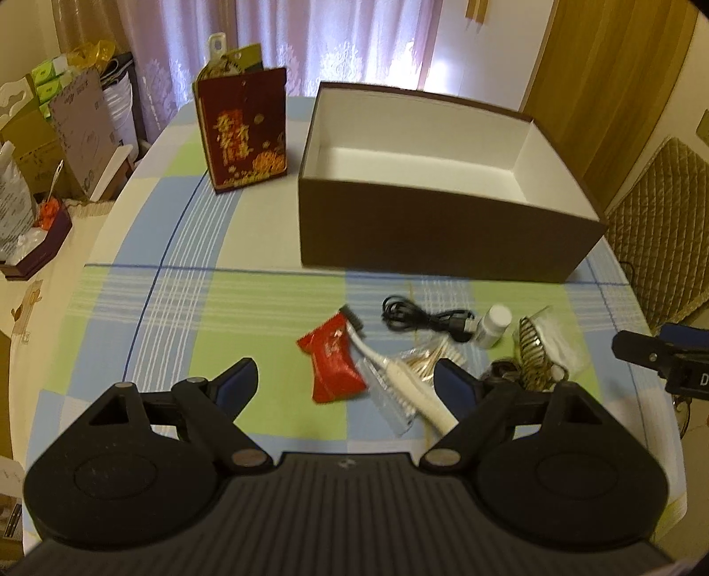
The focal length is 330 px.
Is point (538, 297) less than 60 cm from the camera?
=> yes
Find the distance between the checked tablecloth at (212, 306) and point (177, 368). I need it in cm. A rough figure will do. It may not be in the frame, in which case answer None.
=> approx. 8 cm
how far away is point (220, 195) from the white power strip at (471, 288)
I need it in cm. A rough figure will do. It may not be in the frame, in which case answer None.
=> None
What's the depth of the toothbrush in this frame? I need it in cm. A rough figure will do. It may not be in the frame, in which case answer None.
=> approx. 27 cm
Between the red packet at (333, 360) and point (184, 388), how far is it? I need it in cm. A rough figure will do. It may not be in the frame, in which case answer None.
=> approx. 19 cm
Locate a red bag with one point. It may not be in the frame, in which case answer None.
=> (243, 127)
